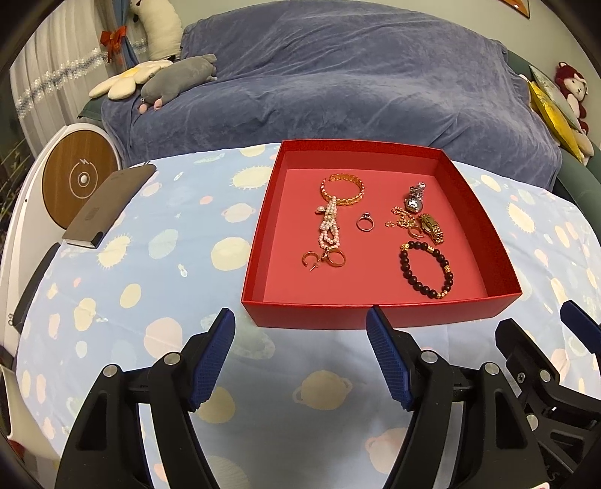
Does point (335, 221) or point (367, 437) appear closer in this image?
point (367, 437)

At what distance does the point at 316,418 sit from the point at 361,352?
64mm

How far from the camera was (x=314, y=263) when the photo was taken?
0.751ft

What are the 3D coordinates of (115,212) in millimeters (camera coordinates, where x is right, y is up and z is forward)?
(-321, 70, 302)

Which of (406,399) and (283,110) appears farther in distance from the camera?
(283,110)

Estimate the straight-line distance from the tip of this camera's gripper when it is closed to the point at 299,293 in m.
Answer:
0.079

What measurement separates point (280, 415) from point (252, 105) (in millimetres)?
861

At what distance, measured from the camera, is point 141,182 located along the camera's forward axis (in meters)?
0.351

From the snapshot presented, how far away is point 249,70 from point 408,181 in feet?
3.553

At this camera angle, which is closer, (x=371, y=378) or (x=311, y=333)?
(x=371, y=378)

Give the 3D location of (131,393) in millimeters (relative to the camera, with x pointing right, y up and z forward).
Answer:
(-61, -50, 55)

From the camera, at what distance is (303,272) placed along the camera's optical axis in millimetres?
223

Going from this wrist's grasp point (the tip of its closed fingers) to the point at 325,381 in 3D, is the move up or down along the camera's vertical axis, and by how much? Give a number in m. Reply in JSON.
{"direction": "down", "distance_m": 0.065}

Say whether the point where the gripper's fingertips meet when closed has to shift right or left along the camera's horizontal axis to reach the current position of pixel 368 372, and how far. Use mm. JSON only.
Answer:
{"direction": "right", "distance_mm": 53}

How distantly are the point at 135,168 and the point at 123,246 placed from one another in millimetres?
225

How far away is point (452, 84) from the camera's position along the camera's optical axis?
704 mm

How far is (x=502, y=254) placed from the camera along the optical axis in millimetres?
166

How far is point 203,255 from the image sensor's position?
0.800ft

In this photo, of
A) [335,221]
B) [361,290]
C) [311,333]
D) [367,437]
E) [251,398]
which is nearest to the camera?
[367,437]

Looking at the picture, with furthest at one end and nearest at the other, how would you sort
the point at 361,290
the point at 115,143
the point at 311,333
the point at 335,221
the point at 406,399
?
the point at 115,143
the point at 335,221
the point at 361,290
the point at 311,333
the point at 406,399

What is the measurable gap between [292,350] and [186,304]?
0.115 metres

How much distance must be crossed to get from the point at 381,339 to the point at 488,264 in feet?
0.642

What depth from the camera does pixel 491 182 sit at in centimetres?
31.2

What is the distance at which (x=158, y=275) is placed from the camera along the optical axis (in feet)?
0.756

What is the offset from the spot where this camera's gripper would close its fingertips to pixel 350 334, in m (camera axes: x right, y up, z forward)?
(0.041, -0.033, 0.053)

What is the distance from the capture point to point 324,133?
719mm

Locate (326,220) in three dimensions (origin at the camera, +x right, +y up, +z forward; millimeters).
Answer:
(26, 35, 250)
